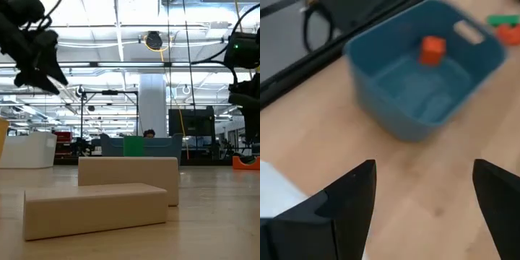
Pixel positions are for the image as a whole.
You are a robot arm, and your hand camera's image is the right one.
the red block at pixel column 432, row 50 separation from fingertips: 0.291 m
